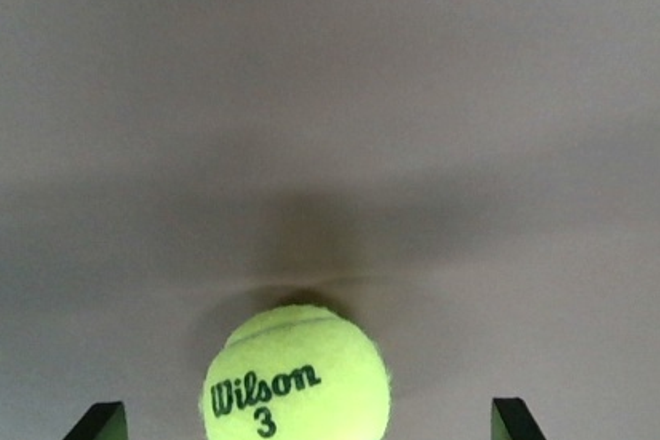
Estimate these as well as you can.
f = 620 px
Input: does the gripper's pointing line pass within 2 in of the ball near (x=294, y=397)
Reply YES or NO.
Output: YES
